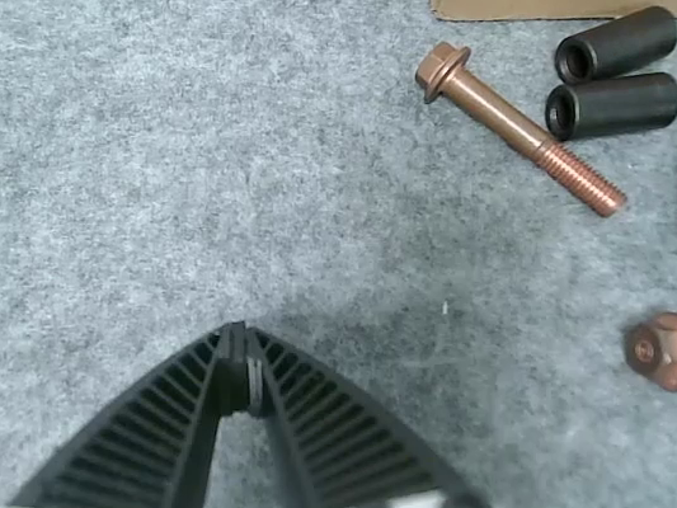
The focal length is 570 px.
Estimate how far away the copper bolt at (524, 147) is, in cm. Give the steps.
Actual span ≈ 6.6 cm
Endpoints: (426, 56), (580, 199)
Span in pixels = sqrt((580 - 426)^2 + (199 - 56)^2) = 210 px
Distance from the camera = focal length * actual span / span in pixels = 570 * 6.6 / 210 = 17.9 cm
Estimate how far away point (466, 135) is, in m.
0.189
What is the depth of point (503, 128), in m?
0.182
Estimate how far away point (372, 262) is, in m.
0.171
